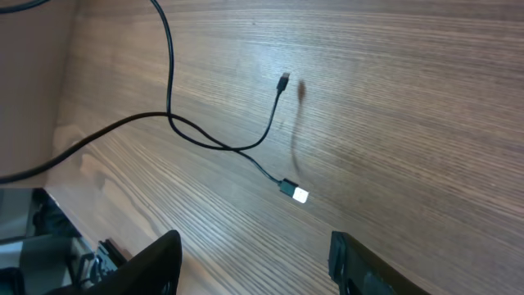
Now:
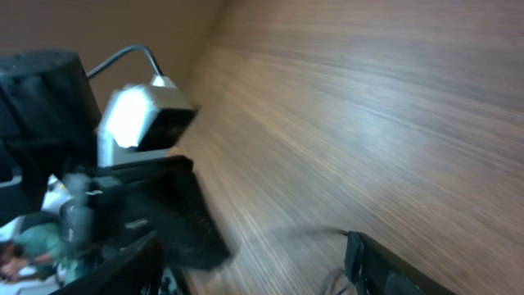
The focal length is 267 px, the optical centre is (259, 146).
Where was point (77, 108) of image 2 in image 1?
moved
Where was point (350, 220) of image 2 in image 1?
[264, 143]
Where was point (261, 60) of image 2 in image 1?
[146, 21]
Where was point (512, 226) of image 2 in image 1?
[376, 101]
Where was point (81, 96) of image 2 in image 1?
moved
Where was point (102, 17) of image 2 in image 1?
out of view
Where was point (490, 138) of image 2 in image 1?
[350, 38]
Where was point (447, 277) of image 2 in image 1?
[343, 158]
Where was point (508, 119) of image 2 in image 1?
[358, 20]
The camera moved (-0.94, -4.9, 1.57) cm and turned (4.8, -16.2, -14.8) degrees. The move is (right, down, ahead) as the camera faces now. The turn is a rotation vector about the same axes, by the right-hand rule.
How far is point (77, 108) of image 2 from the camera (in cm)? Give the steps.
Same point in image 1: it moved, so can't triangulate
Depth by eye ≈ 20.7 cm
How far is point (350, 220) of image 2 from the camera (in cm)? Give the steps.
Same point in image 1: (264, 143)
Lens distortion: small
With the camera's turn undone = (264, 143) rotated by (-4.8, 16.2, 14.8) degrees = (339, 177)
Shift in y = 177 - 220 = -43 px
Pixels from centre = 177 - 146 = 31 px
Depth = (focal length × move down - pixels from centre × move ahead) / shift = (267 × (-4.9) - 31 × 1.57) / (-43) = (-1308.3 - 48.67) / (-43) = -1356.97 / (-43) = 31.6 cm
